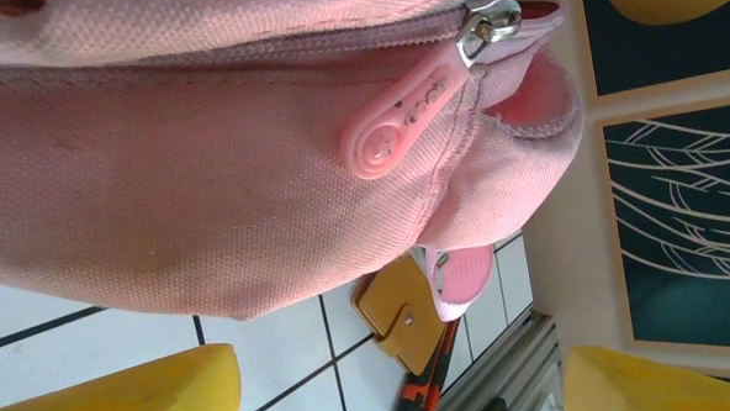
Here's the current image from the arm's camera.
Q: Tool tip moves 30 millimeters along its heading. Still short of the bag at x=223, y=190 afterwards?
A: No
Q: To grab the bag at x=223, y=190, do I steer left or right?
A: Left
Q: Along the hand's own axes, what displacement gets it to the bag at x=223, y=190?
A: Left 35 millimeters, up 30 millimeters and forward 17 millimeters
